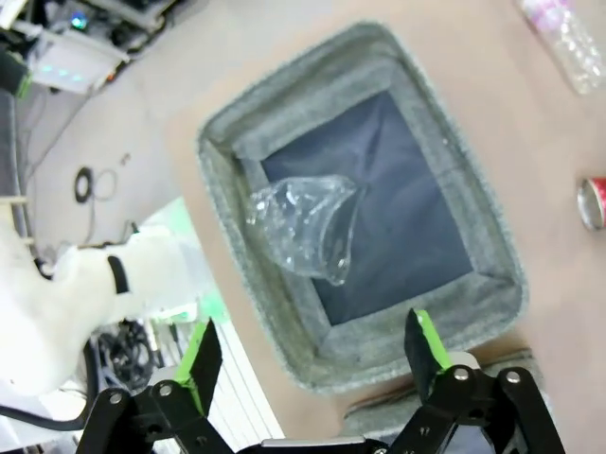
Which has the larger distance to the camera, the point at (x=384, y=141) or the point at (x=123, y=284)? Reply in plain English.
=> The point at (x=123, y=284), by depth.
What's the range from the camera to the point at (x=41, y=235)? Round it. Reply in plain English.
=> It's 2.13 meters away.
What's nearer the camera in this picture, the point at (x=407, y=292) or the point at (x=260, y=61)? Reply in plain English.
=> That would be the point at (x=407, y=292).
Which object, the point at (x=120, y=82) or the point at (x=230, y=208), has more distance to the camera? Reply in plain English.
=> Farther: the point at (x=120, y=82)
Next, the distance between the point at (x=384, y=141) and the point at (x=120, y=82). Round it. Reply in plain English.
=> ~2.03 meters
